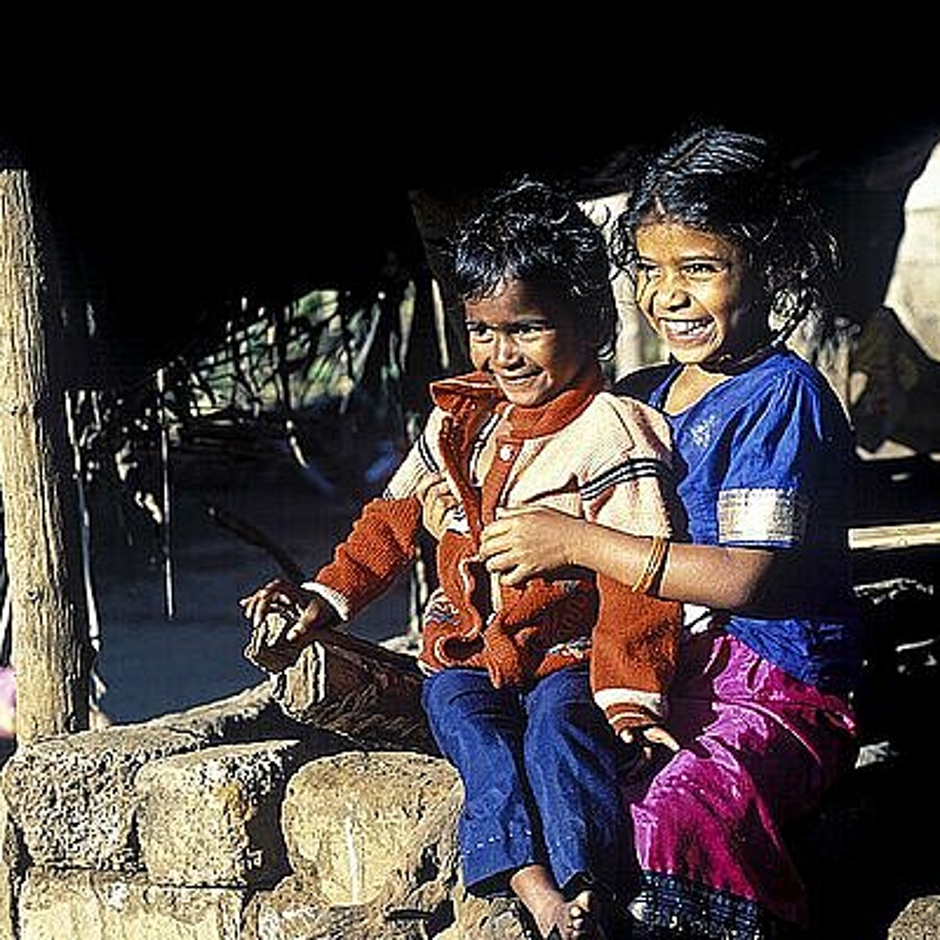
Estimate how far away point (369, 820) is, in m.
3.471
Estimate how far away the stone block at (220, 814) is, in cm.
360.7
